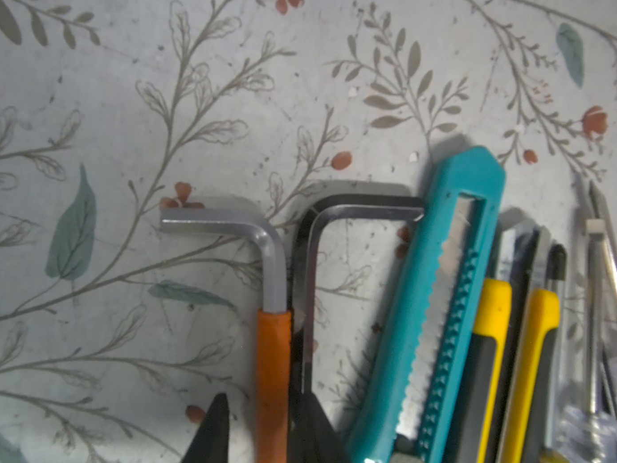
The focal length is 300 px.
Ranking the spot at (120, 265) and the spot at (334, 331) by depth, the farther comes out as the spot at (334, 331).
In the real scene, the spot at (120, 265) and the spot at (69, 17) are separated by 7.6 cm, point to point.
The z-distance from the camera to the spot at (267, 72) is 10.3 cm.
Along the camera's viewing axis, the spot at (378, 233) is 11.6 cm out.
The distance from the camera to the spot at (370, 203) comes out to 10.9 cm.
